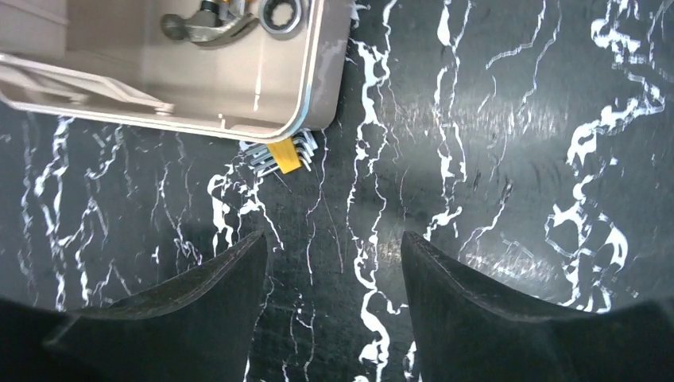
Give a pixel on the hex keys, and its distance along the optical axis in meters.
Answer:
(284, 153), 0.283 meters

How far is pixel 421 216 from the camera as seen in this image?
0.268 meters

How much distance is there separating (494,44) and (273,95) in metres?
0.172

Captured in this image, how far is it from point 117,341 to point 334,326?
0.867ft

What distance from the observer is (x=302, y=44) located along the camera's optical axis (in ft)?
0.901

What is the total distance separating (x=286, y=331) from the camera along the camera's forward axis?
30.7cm

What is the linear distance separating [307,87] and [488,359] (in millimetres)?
139

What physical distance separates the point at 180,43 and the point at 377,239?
0.789 feet

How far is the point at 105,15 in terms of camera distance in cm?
26.6

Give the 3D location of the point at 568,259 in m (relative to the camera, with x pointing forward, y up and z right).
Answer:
(0.244, -0.047, 0.165)

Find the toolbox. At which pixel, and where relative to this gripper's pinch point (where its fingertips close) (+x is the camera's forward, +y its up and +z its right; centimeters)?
(199,79), offset (15.0, 11.7, -11.3)

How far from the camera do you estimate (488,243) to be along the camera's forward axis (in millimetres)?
257

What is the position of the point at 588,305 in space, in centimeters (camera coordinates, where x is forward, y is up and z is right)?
(24.4, -7.9, 17.9)

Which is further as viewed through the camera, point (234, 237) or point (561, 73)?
point (234, 237)

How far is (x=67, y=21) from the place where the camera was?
0.797ft

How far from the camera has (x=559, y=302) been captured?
0.248m

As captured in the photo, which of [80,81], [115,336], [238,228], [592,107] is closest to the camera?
[115,336]

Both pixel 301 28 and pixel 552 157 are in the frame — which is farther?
pixel 301 28

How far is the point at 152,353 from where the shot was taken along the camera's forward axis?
0.058 metres
